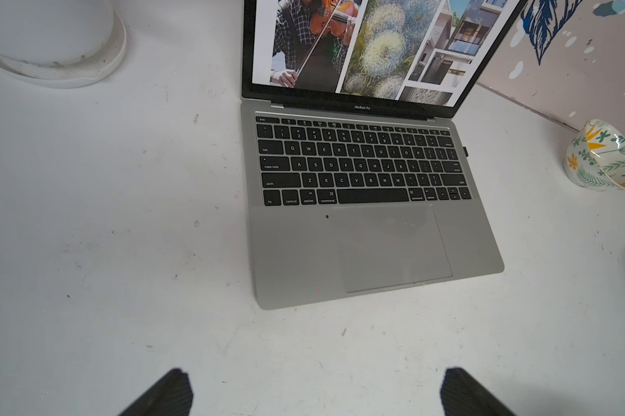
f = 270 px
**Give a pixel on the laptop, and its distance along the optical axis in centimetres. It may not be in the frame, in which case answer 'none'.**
(x=292, y=249), 27 centimeters

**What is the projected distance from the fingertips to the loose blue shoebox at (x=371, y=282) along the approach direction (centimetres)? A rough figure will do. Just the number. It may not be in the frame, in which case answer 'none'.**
none

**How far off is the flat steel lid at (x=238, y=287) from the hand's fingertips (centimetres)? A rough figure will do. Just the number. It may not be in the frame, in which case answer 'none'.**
none

